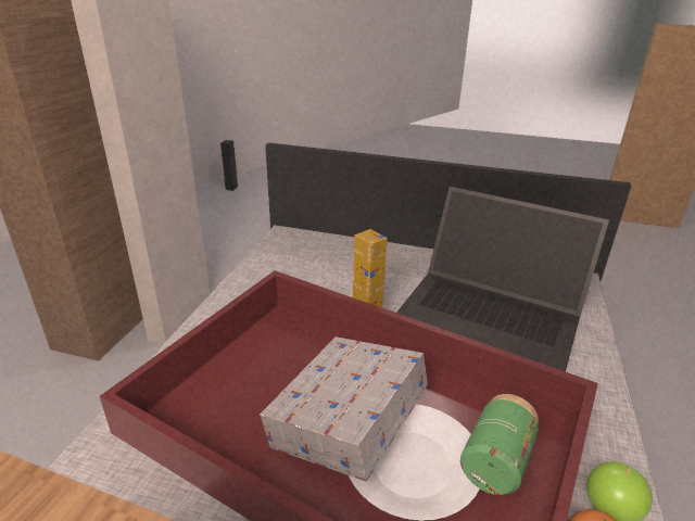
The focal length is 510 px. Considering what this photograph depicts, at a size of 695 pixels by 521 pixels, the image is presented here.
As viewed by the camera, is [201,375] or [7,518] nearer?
[7,518]

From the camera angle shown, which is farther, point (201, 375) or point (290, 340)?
point (290, 340)

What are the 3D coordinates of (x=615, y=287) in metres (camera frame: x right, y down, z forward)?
(1.352, 0.134, 2.573)

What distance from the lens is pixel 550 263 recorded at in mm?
1026

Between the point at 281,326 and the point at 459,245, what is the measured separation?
421mm

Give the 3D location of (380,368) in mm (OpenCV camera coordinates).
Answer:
(49, 160, 754)

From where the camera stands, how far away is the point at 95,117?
1.802 m

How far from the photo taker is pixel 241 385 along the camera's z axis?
2.745 ft

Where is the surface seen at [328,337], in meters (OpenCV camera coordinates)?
(-0.035, 0.143, 0.950)

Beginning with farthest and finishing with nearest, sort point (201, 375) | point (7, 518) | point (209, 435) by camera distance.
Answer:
1. point (201, 375)
2. point (209, 435)
3. point (7, 518)

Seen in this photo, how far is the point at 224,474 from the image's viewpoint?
62.1cm

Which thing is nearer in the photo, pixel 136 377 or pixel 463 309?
pixel 136 377

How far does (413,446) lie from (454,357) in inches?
7.22

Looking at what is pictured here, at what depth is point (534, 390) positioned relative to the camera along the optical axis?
2.634 ft

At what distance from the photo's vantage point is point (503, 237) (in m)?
1.064

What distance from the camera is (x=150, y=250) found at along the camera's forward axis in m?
1.907

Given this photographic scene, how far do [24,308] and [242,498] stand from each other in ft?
7.093

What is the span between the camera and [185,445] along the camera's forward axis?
0.645 metres

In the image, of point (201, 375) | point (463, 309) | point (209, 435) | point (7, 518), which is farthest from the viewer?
point (463, 309)

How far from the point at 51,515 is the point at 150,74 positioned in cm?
177.8

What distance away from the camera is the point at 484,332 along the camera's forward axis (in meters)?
0.956

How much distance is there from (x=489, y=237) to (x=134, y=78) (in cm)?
129.0

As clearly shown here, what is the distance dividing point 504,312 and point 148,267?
1.407 m
